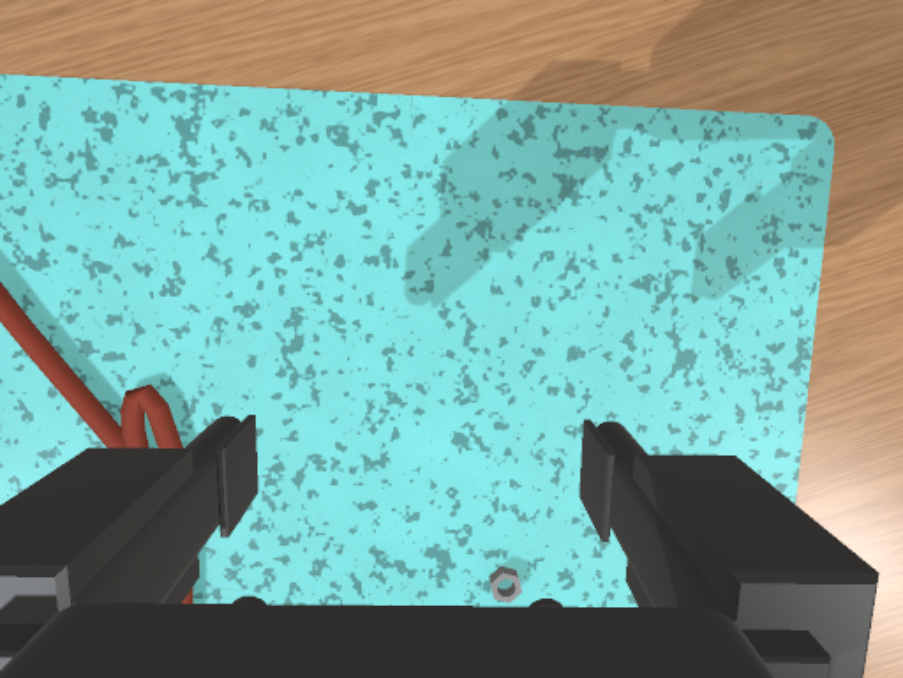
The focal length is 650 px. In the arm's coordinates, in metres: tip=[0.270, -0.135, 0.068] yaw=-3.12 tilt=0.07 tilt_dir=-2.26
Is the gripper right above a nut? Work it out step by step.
Nut: pixel (508, 592)
Going straight down, the gripper lands at: (417, 399)
Offset right in the picture ≈ 0.032 m
Offset up in the picture ≈ -0.066 m
Picture right, in the arm's axes = (cos(yaw), sin(yaw)) = (cos(-3.12), sin(-3.12)) = (-1.000, -0.022)
Picture up, in the arm's axes = (-sin(yaw), cos(yaw)) = (0.022, -1.000)
Move = offset right × picture right + offset up × picture up = 0.032 × (-1.000, -0.022) + (-0.066) × (0.022, -1.000) = (-0.033, 0.065) m
New position = tip + move = (0.270, -0.135) + (-0.033, 0.065) = (0.237, -0.070) m
Distance to move = √((-0.033)² + 0.065²) = 0.073 m
Lined up (within 0.02 m)? 0.073 ≥ 0.02, so no
